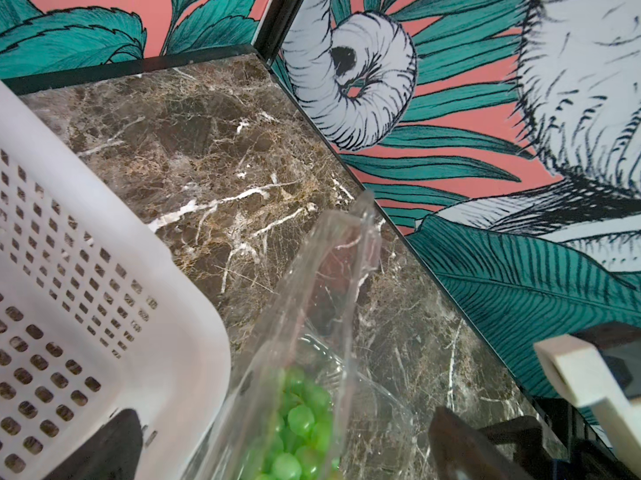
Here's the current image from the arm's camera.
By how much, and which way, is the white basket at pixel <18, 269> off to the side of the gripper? 16.6cm to the left
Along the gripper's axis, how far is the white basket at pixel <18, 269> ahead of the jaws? 10.0cm
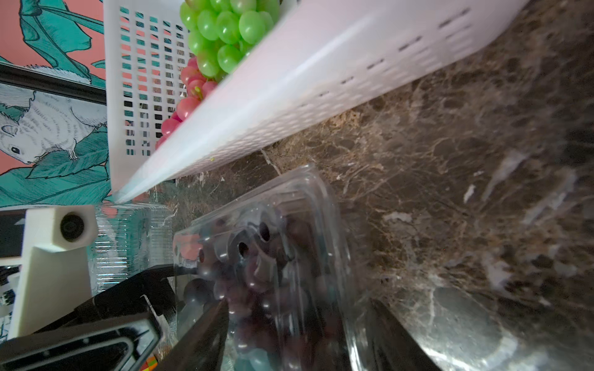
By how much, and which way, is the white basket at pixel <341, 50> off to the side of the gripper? 0.7cm to the right
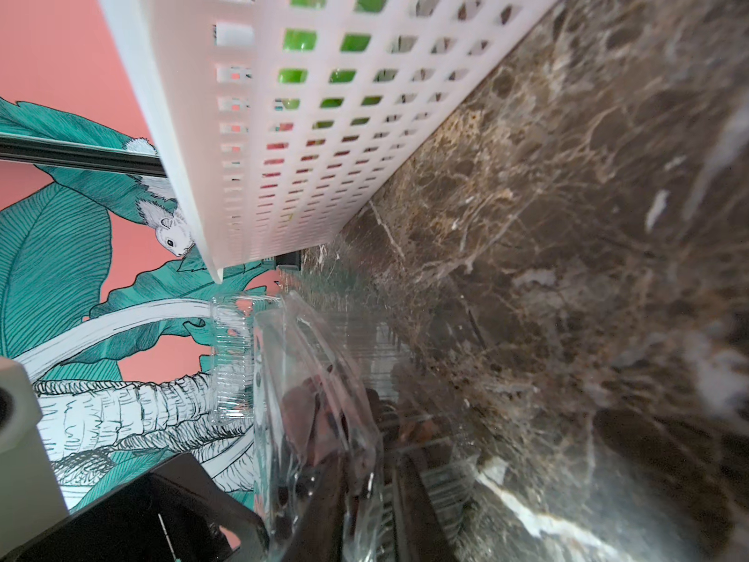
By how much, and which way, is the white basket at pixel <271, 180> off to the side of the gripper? 4.0cm to the left
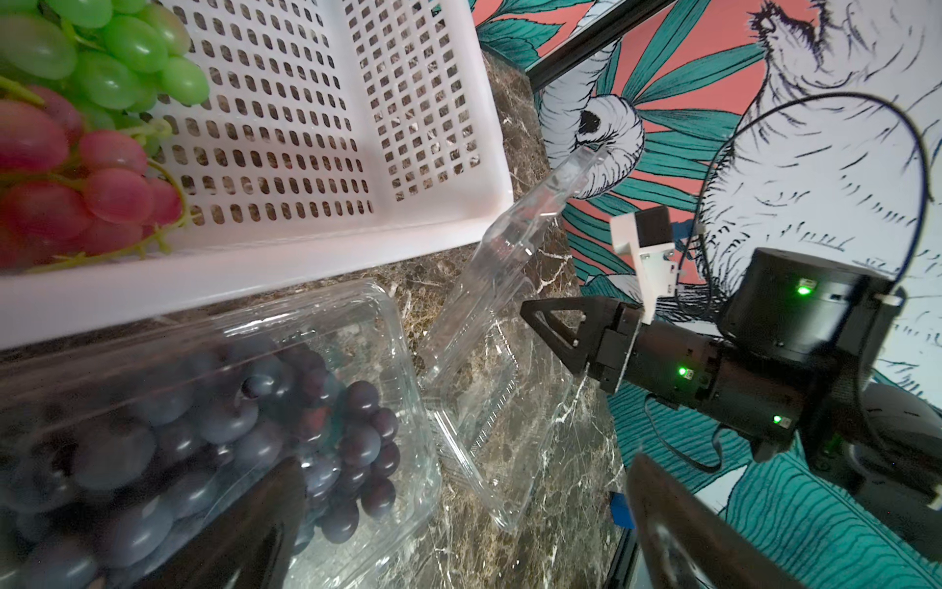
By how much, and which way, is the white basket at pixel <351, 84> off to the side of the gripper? 9.1cm to the left
